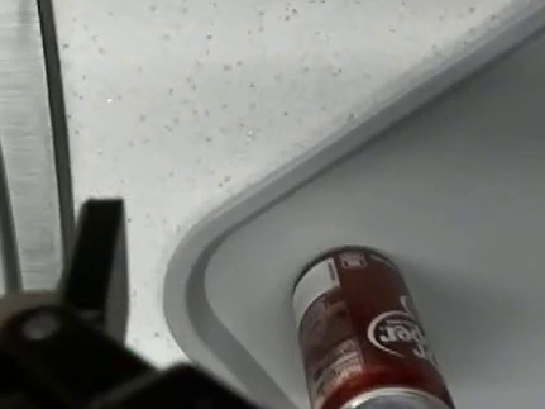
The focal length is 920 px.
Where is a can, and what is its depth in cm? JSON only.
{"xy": [376, 385], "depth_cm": 36.2}
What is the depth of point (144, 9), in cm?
40.6
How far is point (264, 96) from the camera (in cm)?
42.3
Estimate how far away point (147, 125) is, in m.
0.428
